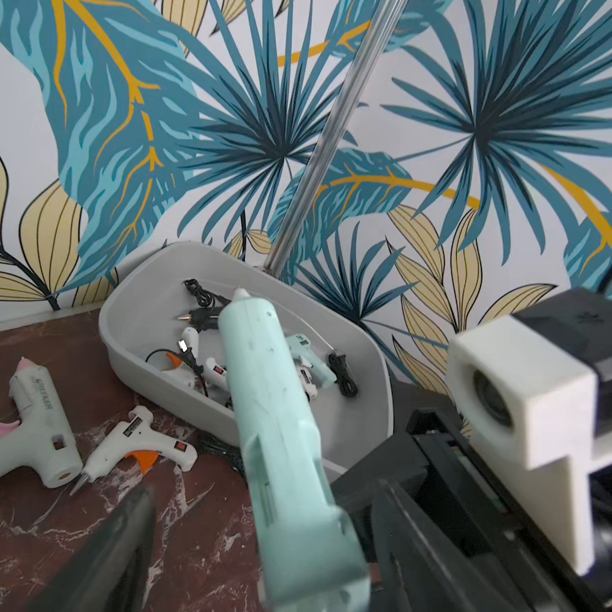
To set a cup down right next to the white glue gun @ [34, 442], which side of the image should it go on, left or right?
left
From the camera's view, can you rule out the white glue gun @ [34, 442] being to the left of the pale green glue gun @ [313, 564]?
no
